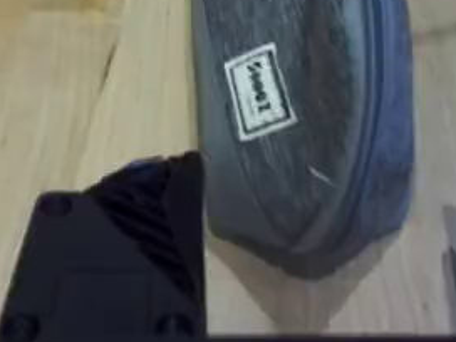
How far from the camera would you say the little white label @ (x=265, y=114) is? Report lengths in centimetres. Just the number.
20.7
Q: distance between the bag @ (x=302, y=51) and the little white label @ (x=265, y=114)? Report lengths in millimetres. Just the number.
27
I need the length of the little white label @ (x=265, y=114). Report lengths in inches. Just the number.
1.1
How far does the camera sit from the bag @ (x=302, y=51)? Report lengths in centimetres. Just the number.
19.1
